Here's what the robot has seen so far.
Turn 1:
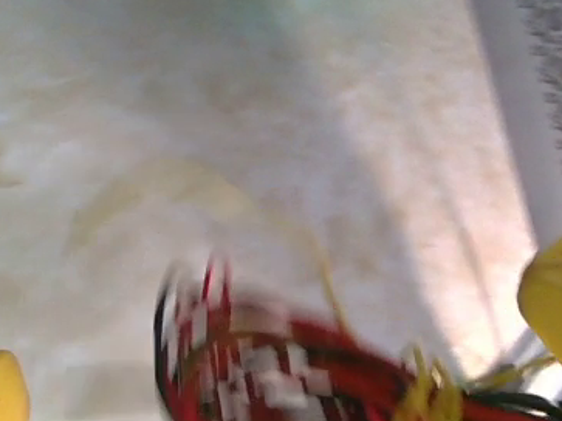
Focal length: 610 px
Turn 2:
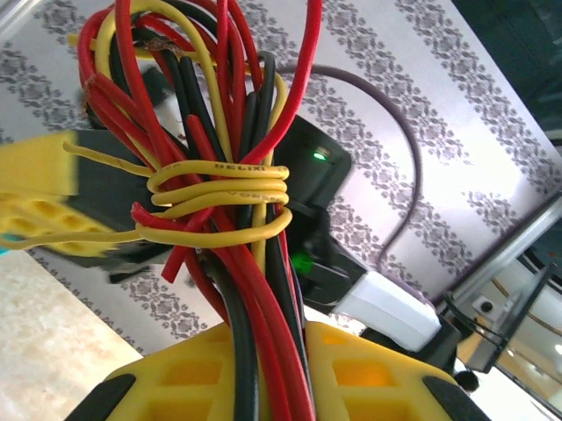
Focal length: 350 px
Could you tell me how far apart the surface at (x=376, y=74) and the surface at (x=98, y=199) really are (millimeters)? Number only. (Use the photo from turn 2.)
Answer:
679
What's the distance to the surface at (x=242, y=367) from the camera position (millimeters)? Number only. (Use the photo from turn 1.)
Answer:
204
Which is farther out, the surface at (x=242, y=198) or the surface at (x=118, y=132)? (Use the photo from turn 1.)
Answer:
surface at (x=242, y=198)
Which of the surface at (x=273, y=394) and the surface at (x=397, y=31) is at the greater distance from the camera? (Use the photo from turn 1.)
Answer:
surface at (x=397, y=31)
